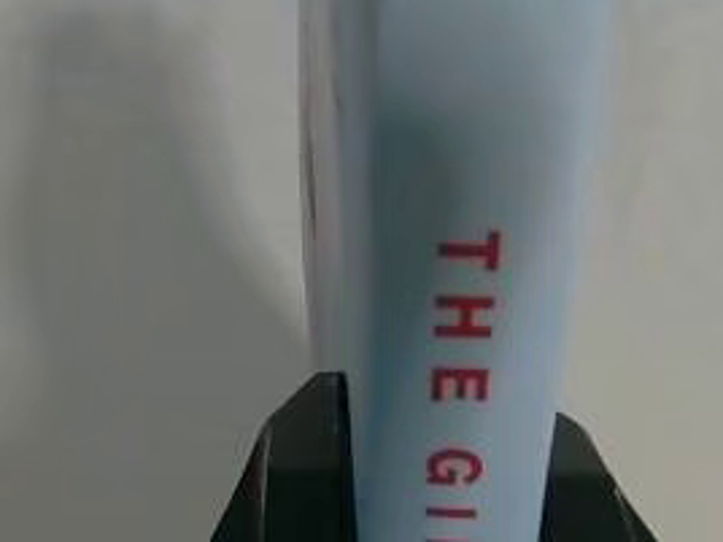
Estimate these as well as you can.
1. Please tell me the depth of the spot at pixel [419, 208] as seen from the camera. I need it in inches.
2.4 inches
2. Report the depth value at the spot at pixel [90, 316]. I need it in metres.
0.371 metres
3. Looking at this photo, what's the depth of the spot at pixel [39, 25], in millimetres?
435 millimetres
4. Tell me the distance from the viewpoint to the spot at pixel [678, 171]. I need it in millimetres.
403 millimetres
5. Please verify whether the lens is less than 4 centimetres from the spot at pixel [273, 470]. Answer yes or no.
No
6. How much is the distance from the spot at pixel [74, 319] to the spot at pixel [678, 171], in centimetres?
22.2 centimetres
